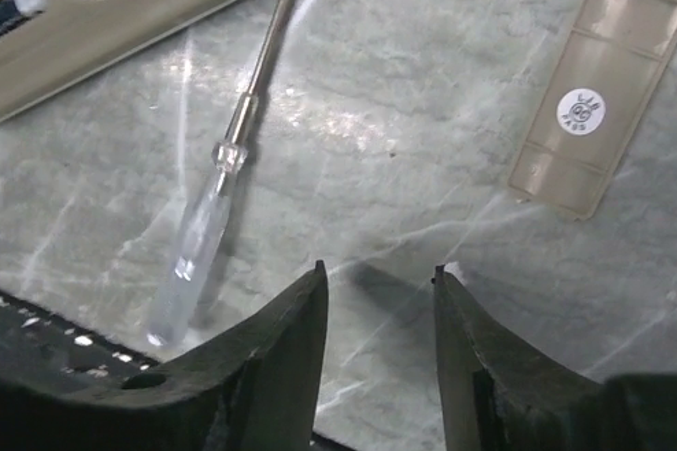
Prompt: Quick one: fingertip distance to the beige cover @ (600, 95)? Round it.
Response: 7 centimetres

